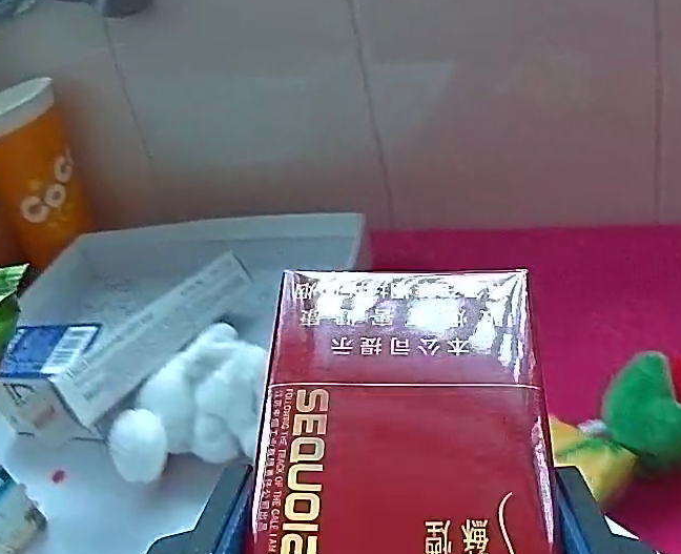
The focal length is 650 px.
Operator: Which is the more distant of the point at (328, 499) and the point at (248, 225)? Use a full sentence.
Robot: Comparing how far the point at (328, 499) and the point at (248, 225) are from the camera, the farther is the point at (248, 225).
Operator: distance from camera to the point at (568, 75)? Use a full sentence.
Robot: The point at (568, 75) appears at a camera distance of 389 millimetres.
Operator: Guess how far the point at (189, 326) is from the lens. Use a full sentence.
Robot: In this image, the depth of the point at (189, 326) is roughly 360 millimetres.
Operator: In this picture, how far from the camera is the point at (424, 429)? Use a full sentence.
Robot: The point at (424, 429) is at a depth of 100 millimetres.
